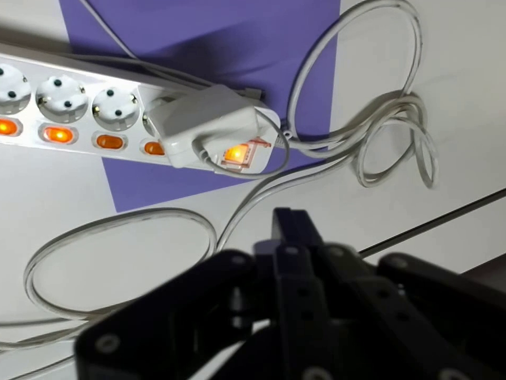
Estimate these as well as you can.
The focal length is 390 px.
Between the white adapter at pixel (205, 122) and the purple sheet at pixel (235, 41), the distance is 131 millimeters.
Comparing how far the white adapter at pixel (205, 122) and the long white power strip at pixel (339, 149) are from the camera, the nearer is the white adapter.
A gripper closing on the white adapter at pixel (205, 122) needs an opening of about 73 millimeters.
